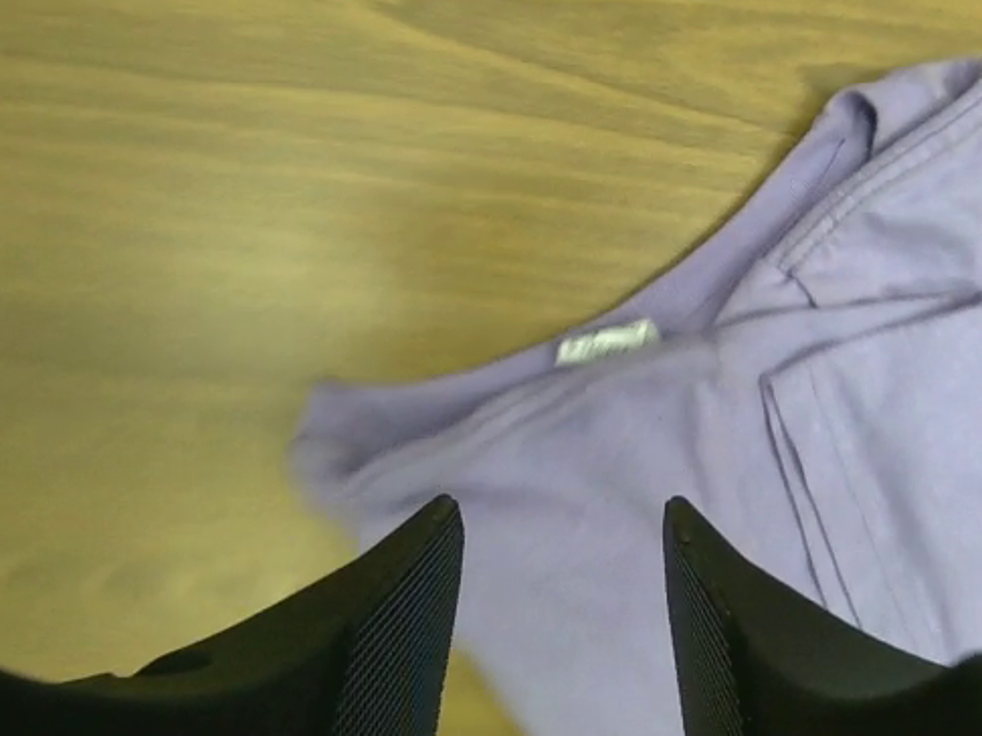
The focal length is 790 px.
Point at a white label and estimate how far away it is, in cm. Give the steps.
Location: (637, 334)
Edge pixels: (556, 355), (655, 329)
Size in the image = √((655 - 556)² + (355 - 329)²) = 102 px
Physical size ≈ 3.1 cm
Depth = focal length · physical size / size in the image = 790 · 3.1 / 102 = 24.0 cm
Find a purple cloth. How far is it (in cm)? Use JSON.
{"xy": [865, 387], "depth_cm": 25.6}
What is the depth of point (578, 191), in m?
0.23
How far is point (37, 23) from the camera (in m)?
0.20
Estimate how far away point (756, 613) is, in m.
0.09
